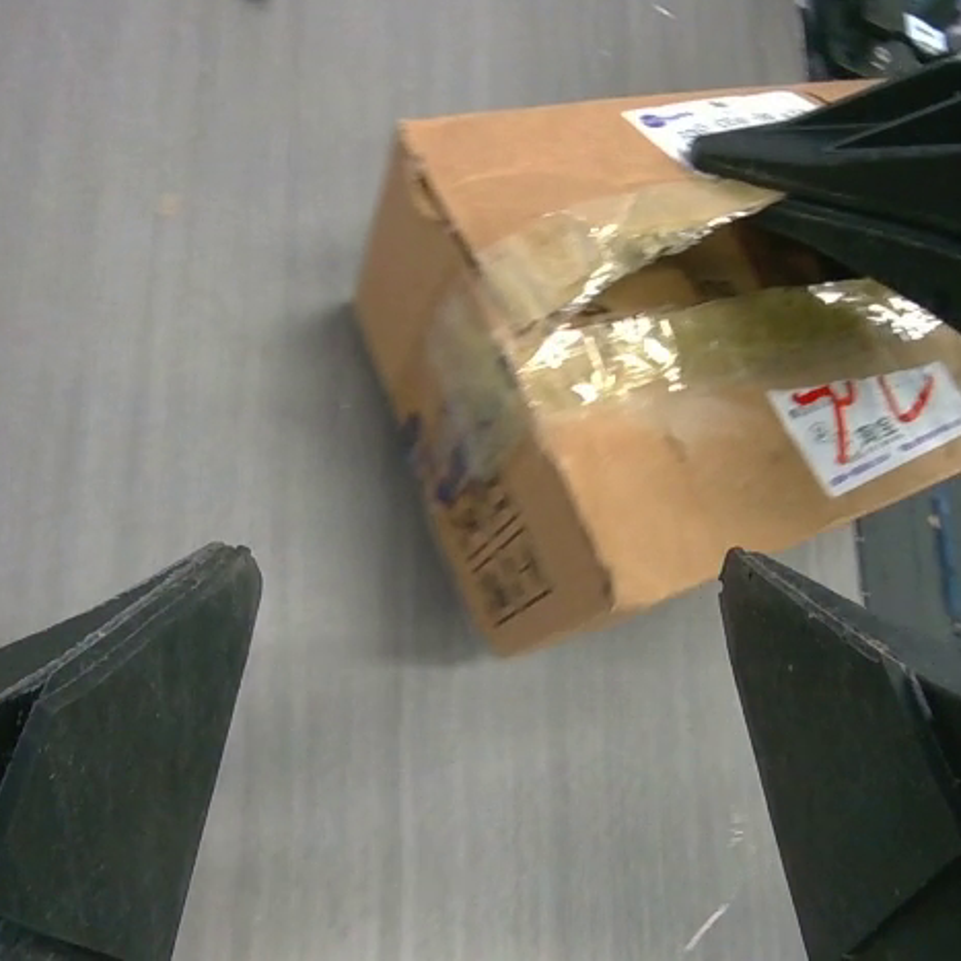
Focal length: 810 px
Q1. Are your fingers closer to the barcode label @ (671, 126) or the box @ (597, 352)? Format: JSON
A1. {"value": "box"}

